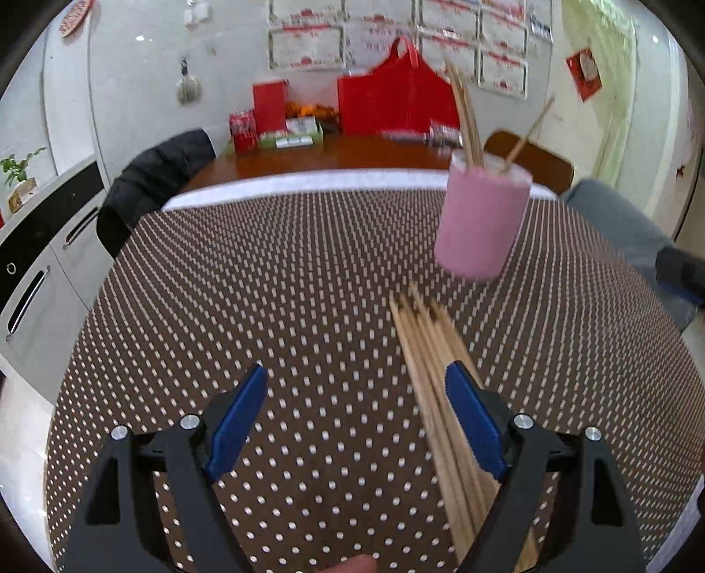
Q: What's the as-the-crow-flies distance from the surface at 134,270 to the pink cup at 483,223?
A: approx. 38.9 cm
Q: What's the distance from my viewpoint to the surface at 224,349?
A: approx. 18.9 cm
Q: Need to know if the chair at 154,176 is further from the camera than the pink cup at 483,223.
A: yes
Q: Roughly how far is the chair at 154,176 from the surface at 494,113 in the actual scene?
A: approx. 126.1 cm
Q: Can you see whether the surface at 134,270 or the surface at 500,101 is farther from the camera?
A: the surface at 500,101
Q: Which one is deeper in the image, the surface at 494,113 or the surface at 300,210?
A: the surface at 494,113
